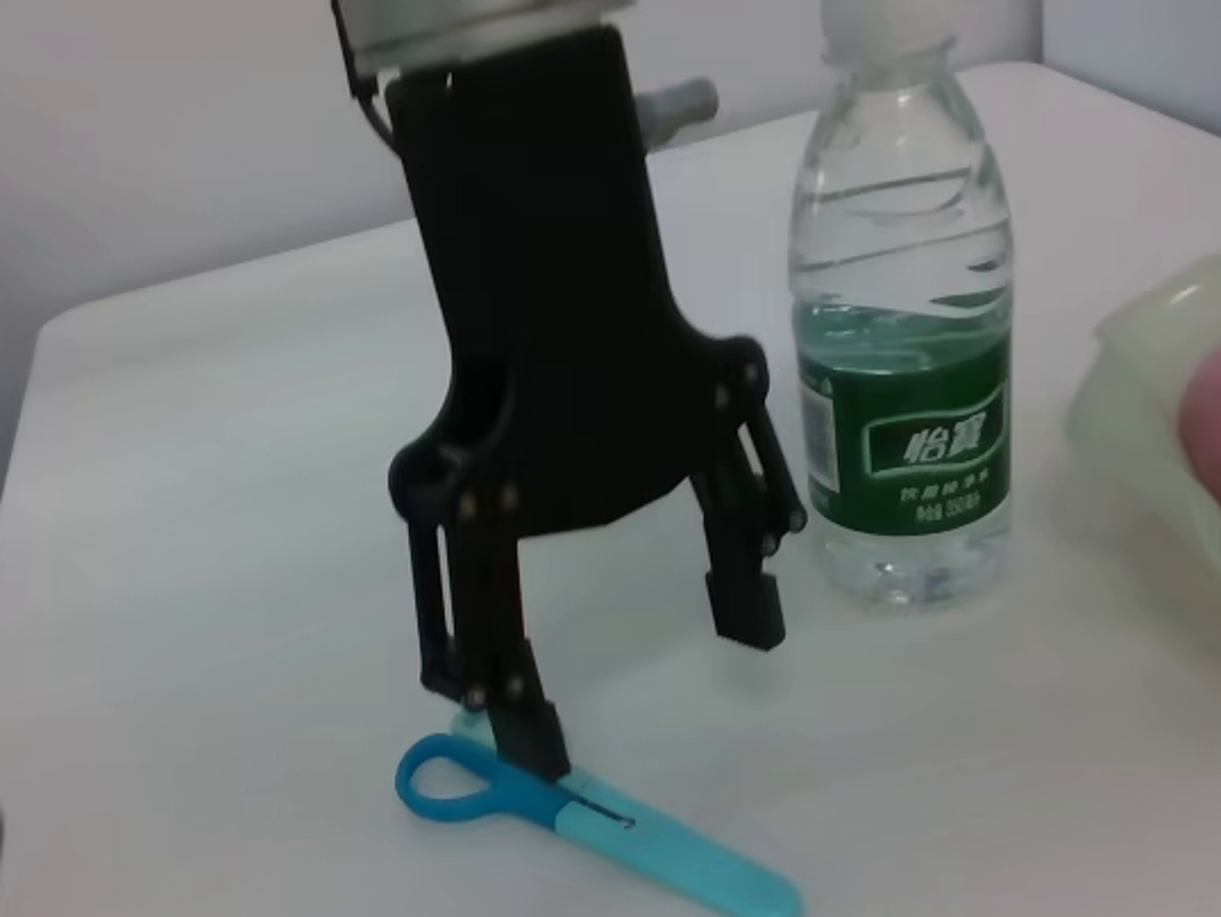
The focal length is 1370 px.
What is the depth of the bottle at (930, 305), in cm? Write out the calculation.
Real size ~ 5.6 cm
Edges: (795, 305), (1011, 305)
Size in pixels = 1011 - 795 = 216 px
Depth = focal length * real size / size in pixels = 1370 * 5.6 / 216 = 35.5 cm
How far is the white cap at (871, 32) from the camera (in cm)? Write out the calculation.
Real size ~ 3.1 cm
Edges: (824, 32), (954, 32)
Size in pixels = 954 - 824 = 130 px
Depth = focal length * real size / size in pixels = 1370 * 3.1 / 130 = 32.7 cm
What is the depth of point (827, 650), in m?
0.406
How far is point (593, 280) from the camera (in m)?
0.295
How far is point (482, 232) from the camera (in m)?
0.284
